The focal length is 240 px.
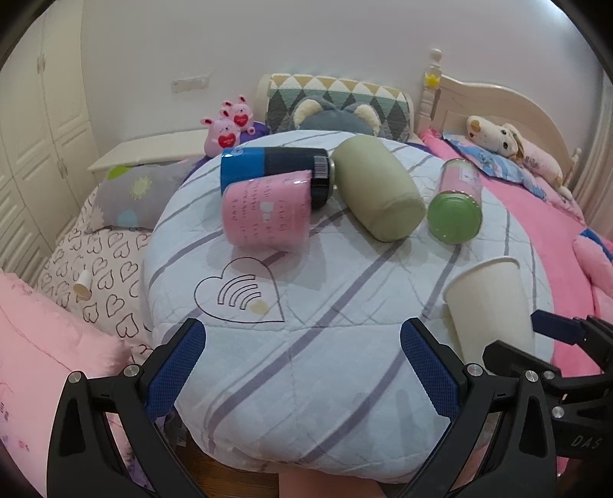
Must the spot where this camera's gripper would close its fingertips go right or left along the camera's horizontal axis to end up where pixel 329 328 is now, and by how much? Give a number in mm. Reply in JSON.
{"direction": "right", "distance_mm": 20}

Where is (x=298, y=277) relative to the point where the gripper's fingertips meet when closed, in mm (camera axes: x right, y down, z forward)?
(-2, -15, 55)

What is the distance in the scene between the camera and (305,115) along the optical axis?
0.84m

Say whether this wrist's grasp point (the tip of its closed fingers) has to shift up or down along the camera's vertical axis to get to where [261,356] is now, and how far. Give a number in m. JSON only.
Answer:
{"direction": "down", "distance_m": 0.032}

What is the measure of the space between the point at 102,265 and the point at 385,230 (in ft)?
3.21

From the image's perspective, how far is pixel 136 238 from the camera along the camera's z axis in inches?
30.97

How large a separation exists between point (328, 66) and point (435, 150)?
25.87 inches

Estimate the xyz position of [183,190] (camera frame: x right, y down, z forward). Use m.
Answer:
(-0.152, -0.079, 0.271)

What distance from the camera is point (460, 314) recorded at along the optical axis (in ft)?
0.45

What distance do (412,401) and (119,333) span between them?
0.74 metres

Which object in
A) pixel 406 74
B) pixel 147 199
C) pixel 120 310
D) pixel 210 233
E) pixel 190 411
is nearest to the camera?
pixel 190 411

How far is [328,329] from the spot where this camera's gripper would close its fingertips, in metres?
0.04

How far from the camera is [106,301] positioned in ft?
1.90

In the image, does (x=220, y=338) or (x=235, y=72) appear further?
(x=235, y=72)

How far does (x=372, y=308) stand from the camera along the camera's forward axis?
6.64 inches

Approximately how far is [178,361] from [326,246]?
0.16m

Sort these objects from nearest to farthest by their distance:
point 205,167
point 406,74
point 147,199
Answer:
1. point 205,167
2. point 147,199
3. point 406,74

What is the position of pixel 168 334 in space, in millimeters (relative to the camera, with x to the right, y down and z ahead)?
(-97, 60, 146)

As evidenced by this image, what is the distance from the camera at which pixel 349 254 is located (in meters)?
0.21

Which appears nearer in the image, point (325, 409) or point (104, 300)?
point (325, 409)

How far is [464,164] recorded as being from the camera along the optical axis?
0.25 m

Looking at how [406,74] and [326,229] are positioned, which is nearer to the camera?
[326,229]

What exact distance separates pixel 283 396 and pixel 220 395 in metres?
0.04

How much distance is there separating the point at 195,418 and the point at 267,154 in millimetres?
226

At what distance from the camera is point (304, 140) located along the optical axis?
0.40 metres

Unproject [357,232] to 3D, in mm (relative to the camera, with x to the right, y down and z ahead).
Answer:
(55, -19, 229)

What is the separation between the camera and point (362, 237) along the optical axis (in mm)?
224
